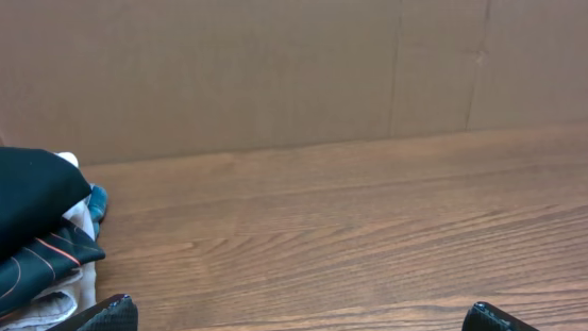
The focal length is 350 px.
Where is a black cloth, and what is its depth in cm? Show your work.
Position in the image: (60, 250)
Opposite edges: (7, 258), (33, 297)
Apparent span = sqrt((33 - 7)**2 + (297 - 258)**2) = 47 px
Actual span ~ 3.3 cm
Depth = focal length * actual span / apparent span = 350 * 3.3 / 47 = 24.6 cm
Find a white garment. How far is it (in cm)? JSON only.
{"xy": [66, 298], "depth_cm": 26.6}
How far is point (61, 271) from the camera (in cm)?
25.0
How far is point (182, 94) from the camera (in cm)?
55.8
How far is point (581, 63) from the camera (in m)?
0.59
